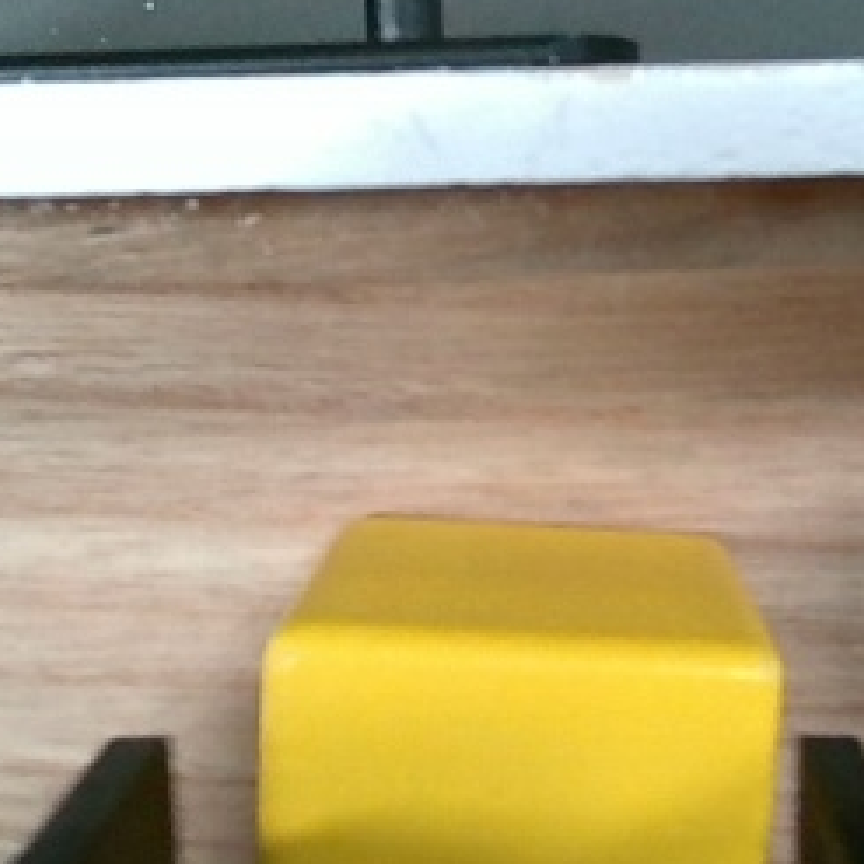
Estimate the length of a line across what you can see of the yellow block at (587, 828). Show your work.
Real size ~ 4.9 cm
Edge pixels: (256, 810), (770, 839)
Apparent size = sqrt((770 - 256)**2 + (839 - 810)**2) = 515 px
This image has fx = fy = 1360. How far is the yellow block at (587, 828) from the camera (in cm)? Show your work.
Distance from the camera = focal length * real size / apparent size = 1360 * 4.9 / 515 = 12.9 cm
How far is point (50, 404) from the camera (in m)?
0.170
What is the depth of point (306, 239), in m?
0.166
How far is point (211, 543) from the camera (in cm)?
17.2
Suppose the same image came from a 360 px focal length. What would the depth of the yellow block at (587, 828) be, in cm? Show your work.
Distance from the camera = focal length * real size / apparent size = 360 * 4.9 / 515 = 3.4 cm
